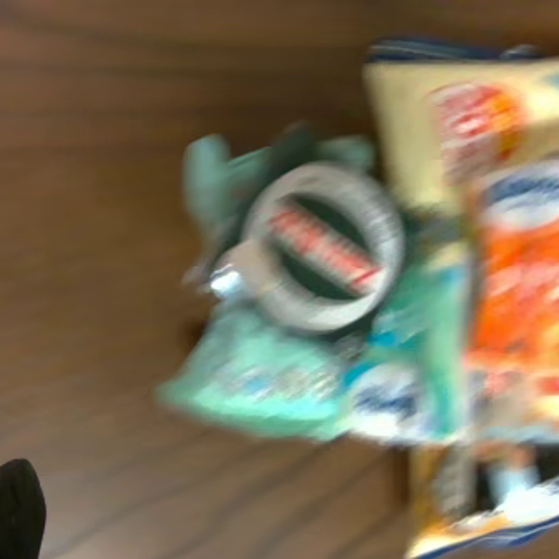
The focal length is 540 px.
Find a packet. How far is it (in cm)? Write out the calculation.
Position in the image: (516, 135)
Edges: (509, 60), (540, 532)
Size in the image = √((540 - 509)² + (532 - 60)²) = 473 px
Actual size ≈ 19.3 cm
Distance from the camera = focal length × actual size / size in the image = 540 × 19.3 / 473 = 22.0 cm
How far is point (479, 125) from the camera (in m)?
0.225
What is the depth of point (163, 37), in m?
0.241
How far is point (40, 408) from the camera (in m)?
0.221
